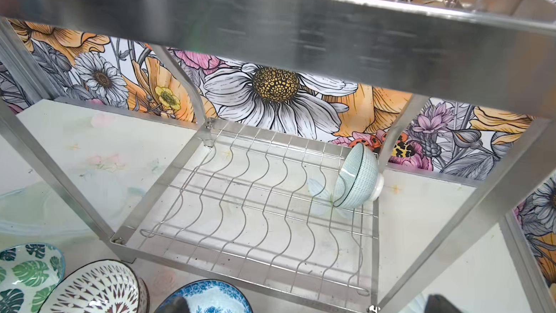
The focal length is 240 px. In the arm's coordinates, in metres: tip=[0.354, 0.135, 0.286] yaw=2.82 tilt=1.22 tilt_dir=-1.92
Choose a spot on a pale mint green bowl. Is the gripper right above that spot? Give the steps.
Pale mint green bowl: pixel (360, 180)
Going straight down, the gripper lands: below the picture
Error right in the picture ≈ 0.097 m
Error up in the picture ≈ 0.211 m
Picture right, in the arm's axes = (cos(yaw), sin(yaw)) = (cos(2.82), sin(2.82)) = (-0.949, 0.316)
Picture up, in the arm's axes = (-sin(yaw), cos(yaw)) = (-0.316, -0.949)
Move = error right × picture right + error up × picture up = 0.097 × (-0.949, 0.316) + 0.211 × (-0.316, -0.949) = (-0.159, -0.170) m
Goal = tip + move = (0.354, 0.135) + (-0.159, -0.170) = (0.195, -0.035) m
Length of the move = √((-0.159)² + (-0.170)²) = 0.233 m
Lined up (within 0.02 m)? 0.233 ≥ 0.02, so no
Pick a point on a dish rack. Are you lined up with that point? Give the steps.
Dish rack: pixel (393, 16)
Going straight down, the gripper lands: below the picture
Error right in the picture ≈ 0.028 m
Error up in the picture ≈ 0.076 m
Picture right, in the arm's axes = (cos(yaw), sin(yaw)) = (cos(2.82), sin(2.82)) = (-0.949, 0.316)
Picture up, in the arm's axes = (-sin(yaw), cos(yaw)) = (-0.316, -0.949)
Move = error right × picture right + error up × picture up = 0.028 × (-0.949, 0.316) + 0.076 × (-0.316, -0.949) = (-0.051, -0.063) m
Goal = tip + move = (0.354, 0.135) + (-0.051, -0.063) = (0.303, 0.072) m
Length of the move = √((-0.051)² + (-0.063)²) = 0.081 m
Lined up (within 0.02 m)? 0.081 ≥ 0.02, so no
